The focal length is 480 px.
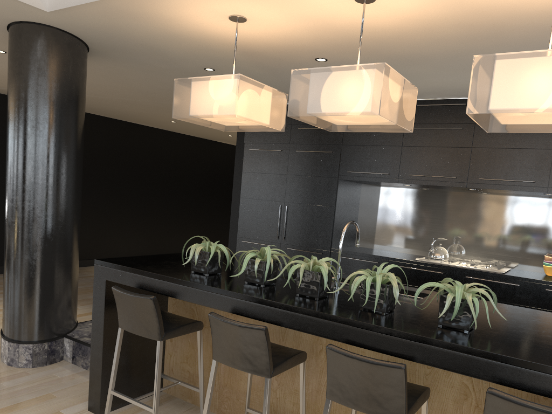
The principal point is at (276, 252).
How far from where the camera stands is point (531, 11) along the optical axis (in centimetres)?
264

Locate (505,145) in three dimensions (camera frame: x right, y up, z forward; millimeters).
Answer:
(2218, 1035, 4591)

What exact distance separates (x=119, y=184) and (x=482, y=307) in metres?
7.75

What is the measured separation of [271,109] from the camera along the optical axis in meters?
3.14

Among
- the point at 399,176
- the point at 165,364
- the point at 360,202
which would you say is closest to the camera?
the point at 165,364

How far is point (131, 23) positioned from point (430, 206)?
3821 mm

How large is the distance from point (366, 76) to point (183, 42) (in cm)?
198

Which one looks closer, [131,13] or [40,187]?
[131,13]

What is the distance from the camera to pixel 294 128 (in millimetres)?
5860

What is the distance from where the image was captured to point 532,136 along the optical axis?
14.6 ft

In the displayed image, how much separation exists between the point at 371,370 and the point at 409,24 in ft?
7.23

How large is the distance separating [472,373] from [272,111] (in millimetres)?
2054

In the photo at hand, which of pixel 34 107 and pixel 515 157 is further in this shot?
pixel 515 157

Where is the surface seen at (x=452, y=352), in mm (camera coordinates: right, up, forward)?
(719, -407, 1945)

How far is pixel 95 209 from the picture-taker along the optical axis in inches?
343

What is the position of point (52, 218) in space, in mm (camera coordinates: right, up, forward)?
(-1832, 283, 3893)

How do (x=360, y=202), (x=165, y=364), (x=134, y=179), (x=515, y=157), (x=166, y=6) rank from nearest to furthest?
1. (x=166, y=6)
2. (x=165, y=364)
3. (x=515, y=157)
4. (x=360, y=202)
5. (x=134, y=179)

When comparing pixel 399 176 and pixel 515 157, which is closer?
pixel 515 157

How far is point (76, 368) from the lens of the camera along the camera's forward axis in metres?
4.03

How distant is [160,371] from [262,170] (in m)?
3.78

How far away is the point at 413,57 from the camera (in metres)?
3.63

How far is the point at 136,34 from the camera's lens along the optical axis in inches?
145

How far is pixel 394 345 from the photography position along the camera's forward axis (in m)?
2.08
